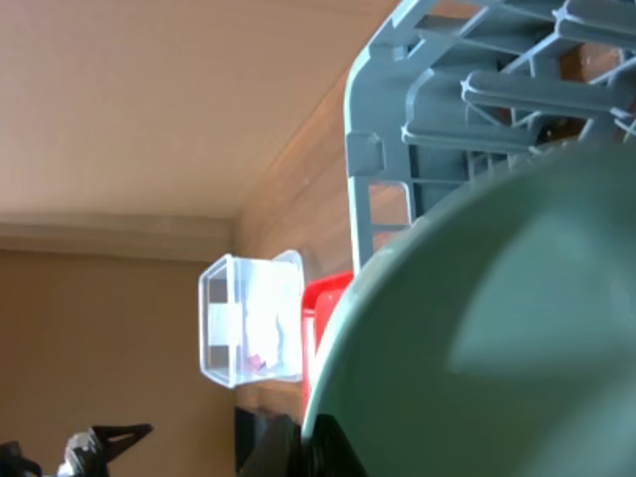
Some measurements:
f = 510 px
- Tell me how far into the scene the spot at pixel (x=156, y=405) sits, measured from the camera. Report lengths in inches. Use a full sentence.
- The spot at pixel (x=156, y=405) appears at a camera distance of 42.5 inches.
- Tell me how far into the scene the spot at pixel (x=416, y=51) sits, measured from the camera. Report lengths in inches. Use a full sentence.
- The spot at pixel (x=416, y=51) appears at a camera distance of 11.5 inches.
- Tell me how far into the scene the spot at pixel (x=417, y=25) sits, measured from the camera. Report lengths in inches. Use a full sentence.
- The spot at pixel (x=417, y=25) appears at a camera distance of 10.7 inches.
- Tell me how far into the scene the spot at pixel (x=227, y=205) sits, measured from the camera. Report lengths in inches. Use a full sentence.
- The spot at pixel (x=227, y=205) appears at a camera distance of 42.1 inches.
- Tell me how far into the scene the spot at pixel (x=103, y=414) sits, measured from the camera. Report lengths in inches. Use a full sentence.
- The spot at pixel (x=103, y=414) appears at a camera distance of 41.0 inches.
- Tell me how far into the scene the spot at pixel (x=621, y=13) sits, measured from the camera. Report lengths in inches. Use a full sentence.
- The spot at pixel (x=621, y=13) appears at a camera distance of 7.1 inches.
